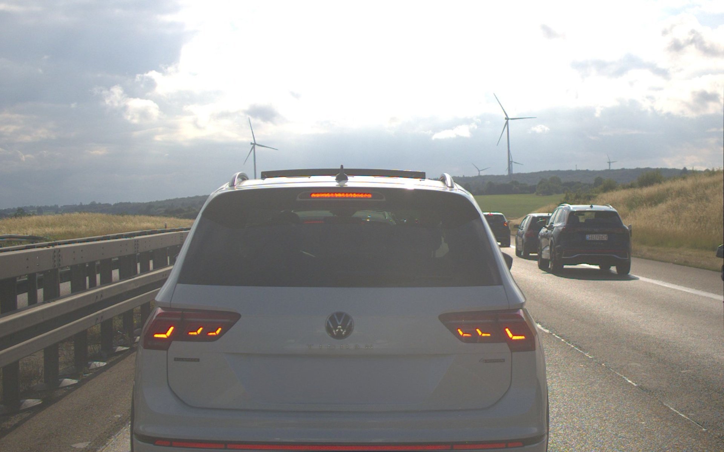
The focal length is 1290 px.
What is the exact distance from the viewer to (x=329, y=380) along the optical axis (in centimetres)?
515

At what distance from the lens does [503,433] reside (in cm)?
507

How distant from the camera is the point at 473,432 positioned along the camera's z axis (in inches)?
198

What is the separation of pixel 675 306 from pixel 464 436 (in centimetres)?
1594

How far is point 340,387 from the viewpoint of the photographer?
5.07 metres

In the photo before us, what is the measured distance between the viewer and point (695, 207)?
240 feet

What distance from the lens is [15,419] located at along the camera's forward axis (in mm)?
9972

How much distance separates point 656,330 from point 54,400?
8526 millimetres

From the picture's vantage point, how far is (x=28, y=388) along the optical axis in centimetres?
1028

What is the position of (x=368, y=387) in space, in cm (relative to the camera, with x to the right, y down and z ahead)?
(4, 65, 510)

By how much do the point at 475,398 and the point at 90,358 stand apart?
9.77 meters

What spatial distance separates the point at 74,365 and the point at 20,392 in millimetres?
3574

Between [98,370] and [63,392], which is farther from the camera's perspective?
[98,370]

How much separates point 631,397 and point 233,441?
5.67 metres

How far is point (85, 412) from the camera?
962 centimetres

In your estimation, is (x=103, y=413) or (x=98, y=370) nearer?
(x=103, y=413)

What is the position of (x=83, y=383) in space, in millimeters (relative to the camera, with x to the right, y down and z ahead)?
(-2491, 1453, 11648)

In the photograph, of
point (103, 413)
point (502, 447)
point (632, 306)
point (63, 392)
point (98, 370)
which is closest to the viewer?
point (502, 447)

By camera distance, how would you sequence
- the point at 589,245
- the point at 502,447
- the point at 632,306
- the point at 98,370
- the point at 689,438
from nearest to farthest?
the point at 502,447 < the point at 689,438 < the point at 98,370 < the point at 632,306 < the point at 589,245

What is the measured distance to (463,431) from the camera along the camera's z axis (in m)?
5.02

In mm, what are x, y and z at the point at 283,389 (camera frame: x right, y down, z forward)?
(-306, 665, 5148)

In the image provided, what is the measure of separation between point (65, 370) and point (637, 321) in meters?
8.50

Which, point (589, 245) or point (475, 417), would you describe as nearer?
point (475, 417)
